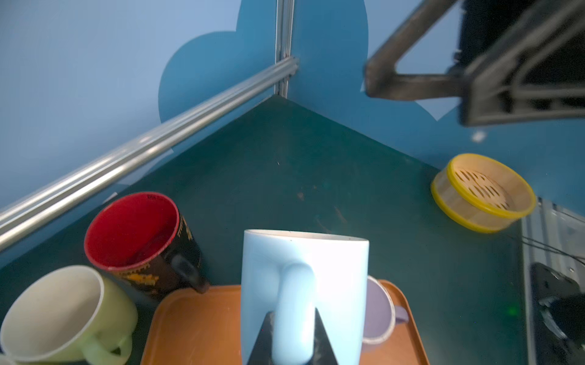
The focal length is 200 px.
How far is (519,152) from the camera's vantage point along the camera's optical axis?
474 millimetres

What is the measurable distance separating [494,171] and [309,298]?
64.0 centimetres

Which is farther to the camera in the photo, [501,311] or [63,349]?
[501,311]

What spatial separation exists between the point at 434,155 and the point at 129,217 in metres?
0.706

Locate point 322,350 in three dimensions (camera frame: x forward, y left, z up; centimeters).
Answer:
(6.5, -1.1, -4.4)

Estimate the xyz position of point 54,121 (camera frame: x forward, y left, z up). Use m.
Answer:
(0.290, 0.330, 0.108)

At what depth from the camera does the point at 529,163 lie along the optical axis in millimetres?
476

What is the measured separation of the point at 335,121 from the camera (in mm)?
632

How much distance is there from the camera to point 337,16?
1.675 feet

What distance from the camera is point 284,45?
1.949ft

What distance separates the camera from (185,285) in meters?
0.305

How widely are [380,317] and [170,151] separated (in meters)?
0.492

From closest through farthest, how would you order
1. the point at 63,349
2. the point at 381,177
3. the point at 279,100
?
1. the point at 63,349
2. the point at 381,177
3. the point at 279,100

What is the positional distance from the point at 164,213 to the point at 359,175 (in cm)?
41.7

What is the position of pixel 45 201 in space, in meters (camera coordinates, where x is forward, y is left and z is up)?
(0.287, 0.340, 0.003)

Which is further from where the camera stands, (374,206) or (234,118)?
(234,118)

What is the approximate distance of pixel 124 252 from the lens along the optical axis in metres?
0.281

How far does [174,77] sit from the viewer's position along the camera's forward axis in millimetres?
399

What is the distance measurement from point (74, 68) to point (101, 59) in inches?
1.43

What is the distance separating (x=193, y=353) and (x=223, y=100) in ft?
1.512

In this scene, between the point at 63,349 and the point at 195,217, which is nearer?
the point at 63,349

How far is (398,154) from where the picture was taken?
0.564 m

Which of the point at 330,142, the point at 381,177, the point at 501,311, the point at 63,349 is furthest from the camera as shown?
the point at 330,142
